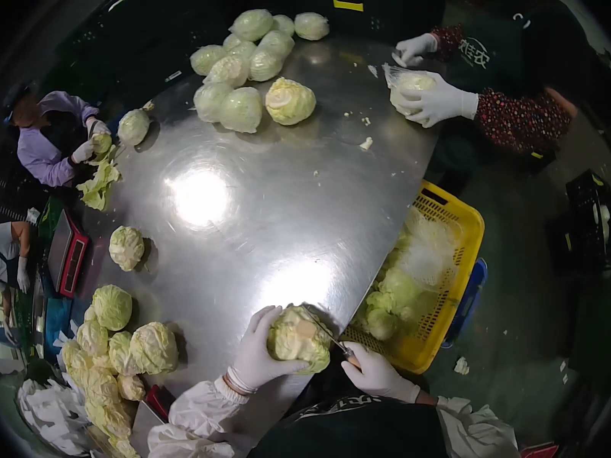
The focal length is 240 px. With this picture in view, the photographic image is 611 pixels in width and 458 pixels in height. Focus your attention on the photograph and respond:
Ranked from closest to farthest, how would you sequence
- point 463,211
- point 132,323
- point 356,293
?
point 356,293 → point 132,323 → point 463,211

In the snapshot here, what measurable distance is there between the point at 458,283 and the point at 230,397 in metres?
0.76

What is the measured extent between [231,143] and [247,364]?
58.7 centimetres

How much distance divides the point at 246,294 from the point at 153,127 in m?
0.86

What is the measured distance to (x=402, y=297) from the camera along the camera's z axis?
0.83 m

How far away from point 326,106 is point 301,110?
0.12 m

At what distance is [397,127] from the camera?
0.57m

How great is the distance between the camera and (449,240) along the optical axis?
861 mm

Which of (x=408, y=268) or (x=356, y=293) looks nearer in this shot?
(x=356, y=293)

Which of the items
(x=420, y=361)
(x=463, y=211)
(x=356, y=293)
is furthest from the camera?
(x=463, y=211)

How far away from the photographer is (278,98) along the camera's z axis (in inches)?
20.64

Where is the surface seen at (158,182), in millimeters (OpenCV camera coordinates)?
(-497, -159, 672)

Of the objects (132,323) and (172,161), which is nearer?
(132,323)

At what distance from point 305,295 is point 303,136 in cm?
41.1

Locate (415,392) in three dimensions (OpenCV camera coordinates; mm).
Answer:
(181, 276, 292)

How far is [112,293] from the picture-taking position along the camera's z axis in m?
0.52

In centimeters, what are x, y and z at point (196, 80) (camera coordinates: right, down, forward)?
(-53.9, -72.2, 88.1)

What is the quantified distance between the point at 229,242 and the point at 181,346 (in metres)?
0.33

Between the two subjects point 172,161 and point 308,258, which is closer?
point 308,258

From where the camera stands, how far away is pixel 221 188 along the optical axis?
59.5cm

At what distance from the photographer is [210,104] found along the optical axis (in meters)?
0.59

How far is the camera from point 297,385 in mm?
441

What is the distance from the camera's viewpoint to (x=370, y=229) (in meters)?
0.50
